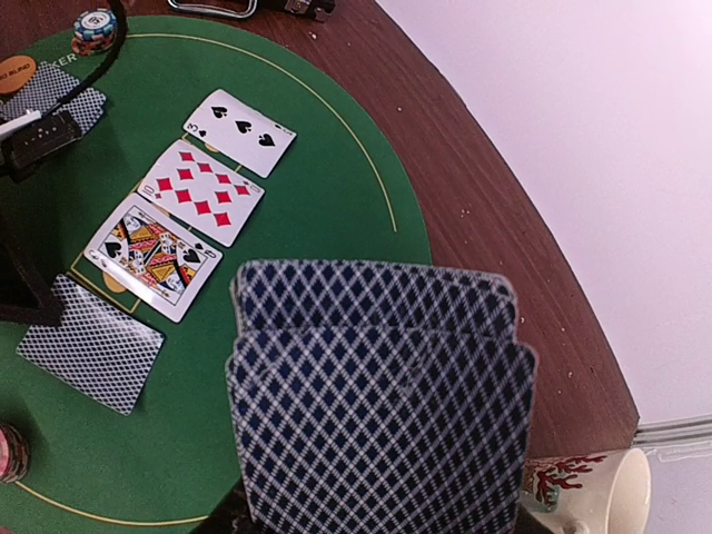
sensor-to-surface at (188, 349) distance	22.8cm
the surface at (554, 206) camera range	47.6cm
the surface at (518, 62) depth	41.5cm
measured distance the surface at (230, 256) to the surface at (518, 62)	42.2cm
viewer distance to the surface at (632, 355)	46.8cm
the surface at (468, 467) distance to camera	6.3cm
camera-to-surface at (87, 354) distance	19.0cm
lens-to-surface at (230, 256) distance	26.4cm
